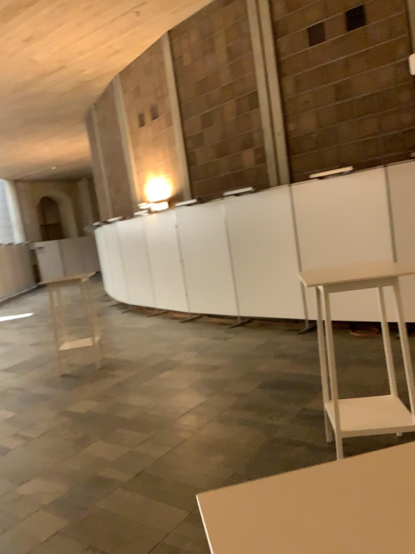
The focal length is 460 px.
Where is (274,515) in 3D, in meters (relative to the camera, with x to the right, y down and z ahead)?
(0.09, 0.33, 0.63)

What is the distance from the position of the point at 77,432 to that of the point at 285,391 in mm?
1799

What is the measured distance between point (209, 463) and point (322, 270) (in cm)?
147

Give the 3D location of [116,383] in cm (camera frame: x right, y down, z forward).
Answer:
(-95, 119, 494)

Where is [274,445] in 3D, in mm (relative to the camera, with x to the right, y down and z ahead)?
(466, 1196, 3182)

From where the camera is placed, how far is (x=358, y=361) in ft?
14.8

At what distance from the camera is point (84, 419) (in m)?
4.10

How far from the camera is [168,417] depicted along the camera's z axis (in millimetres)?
3889

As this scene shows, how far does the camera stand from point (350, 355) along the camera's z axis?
15.7ft

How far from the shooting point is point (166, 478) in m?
2.96

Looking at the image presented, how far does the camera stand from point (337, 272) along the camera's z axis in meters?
2.82

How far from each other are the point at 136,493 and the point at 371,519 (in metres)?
2.55

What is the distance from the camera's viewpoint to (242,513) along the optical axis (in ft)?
2.08

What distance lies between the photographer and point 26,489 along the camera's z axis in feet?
10.1

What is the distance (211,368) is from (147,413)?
3.68ft

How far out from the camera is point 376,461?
2.37 ft
